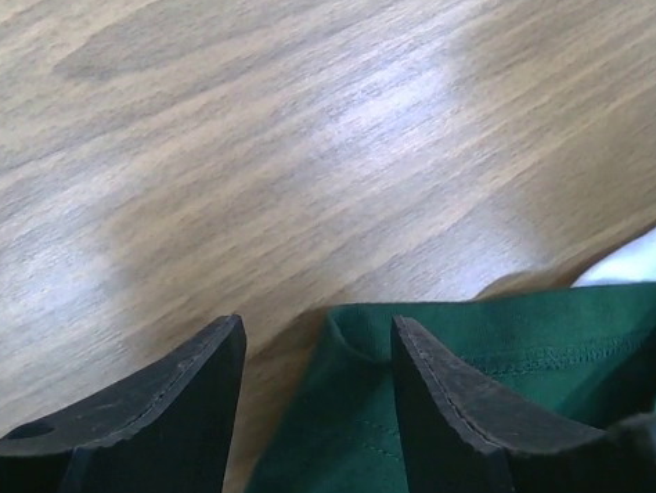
**Along the viewing direction, how far away is the surface at (198, 363) (centimetres)? Number only.**
10.4

**Distance, the surface at (541, 42) to the surface at (357, 255) (centimetres)? Number only.**
9.0

**Give the 3D distance separating the surface at (392, 33) and the surface at (198, 363). Measure in centimetres. Number only.**
11.1

**How far into the scene is the surface at (357, 255), counting from the camera (centimetres)? Number only.**
16.5

**Which is the more faraway one, the surface at (217, 364) or the surface at (14, 360)?**
surface at (14, 360)

**How far does the surface at (392, 33) lie from the point of view of this shot (centimetres)? Number only.**
16.1

